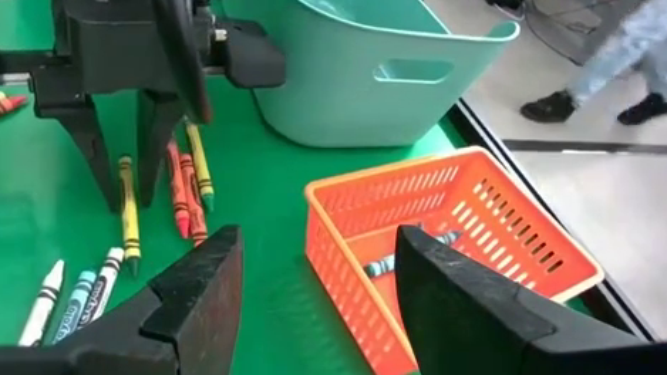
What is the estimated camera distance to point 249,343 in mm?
246

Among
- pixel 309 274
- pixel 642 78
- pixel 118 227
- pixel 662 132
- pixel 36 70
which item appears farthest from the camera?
pixel 642 78

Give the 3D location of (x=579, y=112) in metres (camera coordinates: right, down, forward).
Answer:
(1.284, -0.396, 2.555)

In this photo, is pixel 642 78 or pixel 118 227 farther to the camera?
pixel 642 78

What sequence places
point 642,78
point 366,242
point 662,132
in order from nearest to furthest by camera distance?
point 366,242 < point 662,132 < point 642,78

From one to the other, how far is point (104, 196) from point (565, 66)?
124.11 inches

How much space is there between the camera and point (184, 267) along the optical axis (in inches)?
3.11

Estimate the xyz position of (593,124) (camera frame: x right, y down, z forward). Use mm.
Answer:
(1333, -329, 2515)

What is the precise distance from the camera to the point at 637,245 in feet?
6.28

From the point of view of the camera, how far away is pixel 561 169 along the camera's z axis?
2.12 m

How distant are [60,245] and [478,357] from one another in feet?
0.80

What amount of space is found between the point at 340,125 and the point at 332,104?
0.02 metres

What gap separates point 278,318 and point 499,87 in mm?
2463

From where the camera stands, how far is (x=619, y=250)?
1857mm

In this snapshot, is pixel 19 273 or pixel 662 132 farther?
pixel 662 132

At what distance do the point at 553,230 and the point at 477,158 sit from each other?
6.8 cm

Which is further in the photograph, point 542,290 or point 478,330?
point 542,290

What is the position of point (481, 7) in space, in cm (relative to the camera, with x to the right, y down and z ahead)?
(97.7, -120.3, 315.3)

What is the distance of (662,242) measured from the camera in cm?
197.9

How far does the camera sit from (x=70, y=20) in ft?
0.55

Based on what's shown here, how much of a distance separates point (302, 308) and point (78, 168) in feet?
0.55

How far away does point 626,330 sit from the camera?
12.85 inches

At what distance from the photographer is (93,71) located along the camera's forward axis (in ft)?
0.58
